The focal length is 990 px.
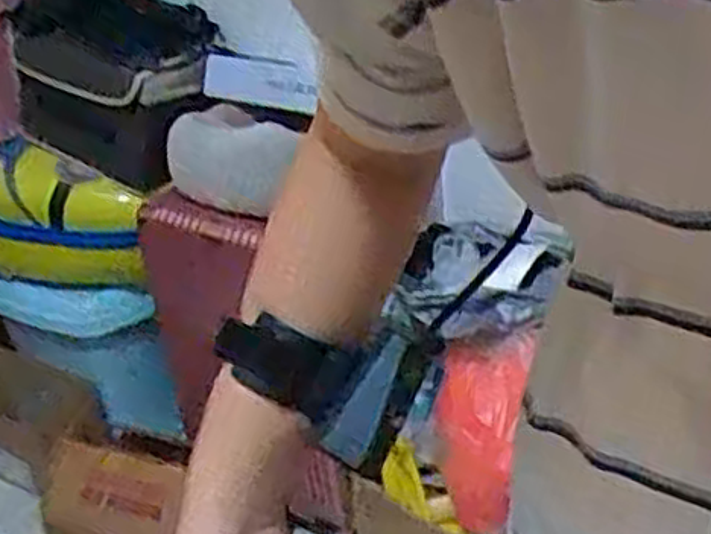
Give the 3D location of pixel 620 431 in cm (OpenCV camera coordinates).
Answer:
(12.1, 7.5, 44.4)

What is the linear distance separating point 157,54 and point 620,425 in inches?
47.48

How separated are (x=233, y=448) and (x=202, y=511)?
1.36 inches

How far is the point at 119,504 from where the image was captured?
4.692ft

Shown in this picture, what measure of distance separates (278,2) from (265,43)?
9.9cm

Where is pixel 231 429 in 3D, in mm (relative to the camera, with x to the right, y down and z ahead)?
(-62, 81, 494)

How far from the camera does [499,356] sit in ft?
3.90

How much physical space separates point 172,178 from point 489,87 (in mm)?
1174

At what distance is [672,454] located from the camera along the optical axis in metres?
0.42

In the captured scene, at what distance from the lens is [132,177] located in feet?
4.86

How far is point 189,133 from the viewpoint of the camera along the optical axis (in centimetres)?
143.6

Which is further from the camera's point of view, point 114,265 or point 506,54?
point 114,265

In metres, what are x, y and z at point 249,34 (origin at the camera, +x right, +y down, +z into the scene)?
(-0.170, -0.375, 1.612)

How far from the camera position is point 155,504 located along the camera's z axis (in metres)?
1.47

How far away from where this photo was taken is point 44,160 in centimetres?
165.6

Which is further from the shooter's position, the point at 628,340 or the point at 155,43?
the point at 155,43

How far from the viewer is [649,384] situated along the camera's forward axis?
43.4cm

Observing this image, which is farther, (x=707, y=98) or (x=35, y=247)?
(x=35, y=247)

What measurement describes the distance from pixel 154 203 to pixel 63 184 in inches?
9.87

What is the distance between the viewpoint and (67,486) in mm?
1479

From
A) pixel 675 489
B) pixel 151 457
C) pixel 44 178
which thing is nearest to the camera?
pixel 675 489

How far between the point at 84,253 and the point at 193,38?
374mm

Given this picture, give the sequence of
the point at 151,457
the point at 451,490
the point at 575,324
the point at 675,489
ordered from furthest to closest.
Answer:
the point at 151,457, the point at 451,490, the point at 575,324, the point at 675,489
